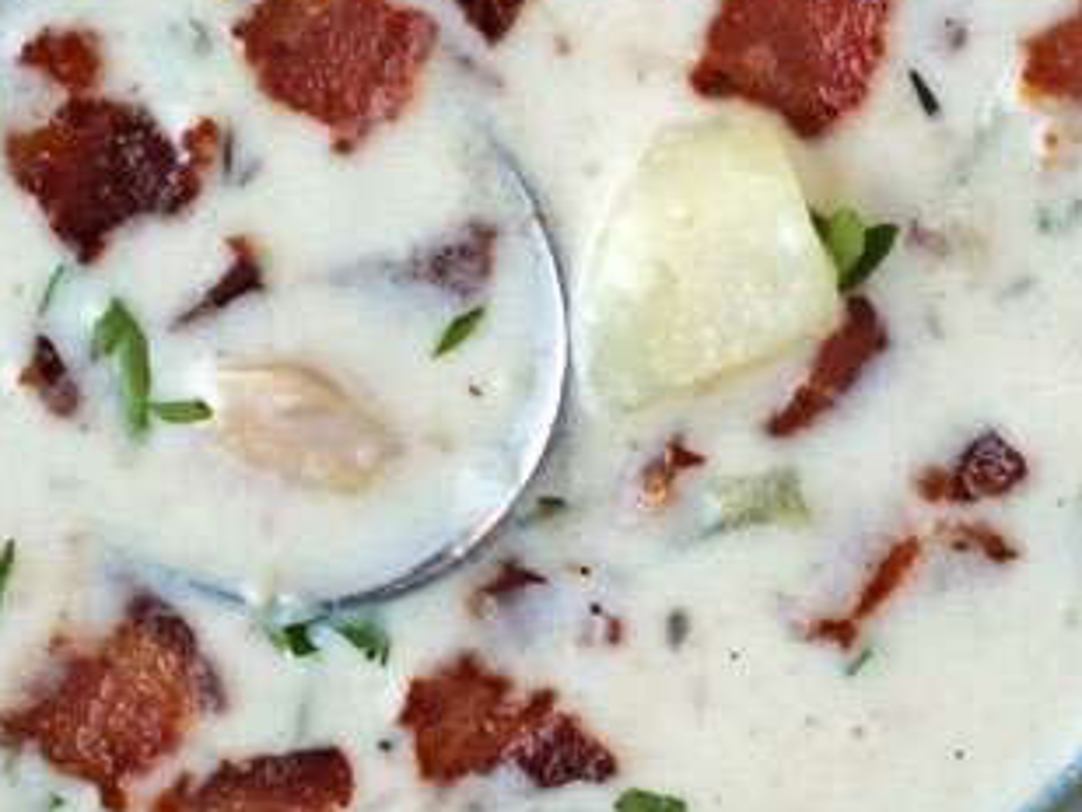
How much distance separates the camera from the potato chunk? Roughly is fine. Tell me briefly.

Close to 0.42 m.

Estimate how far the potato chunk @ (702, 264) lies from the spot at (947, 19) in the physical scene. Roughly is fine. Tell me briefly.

~0.03 m

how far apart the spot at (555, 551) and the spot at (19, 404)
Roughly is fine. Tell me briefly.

Roughly 0.05 m in a straight line.

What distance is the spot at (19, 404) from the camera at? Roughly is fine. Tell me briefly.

About 0.43 m from the camera.

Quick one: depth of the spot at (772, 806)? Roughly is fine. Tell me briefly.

Depth: 0.43 m.

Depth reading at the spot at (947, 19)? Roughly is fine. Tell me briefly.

I'd estimate 0.43 m.

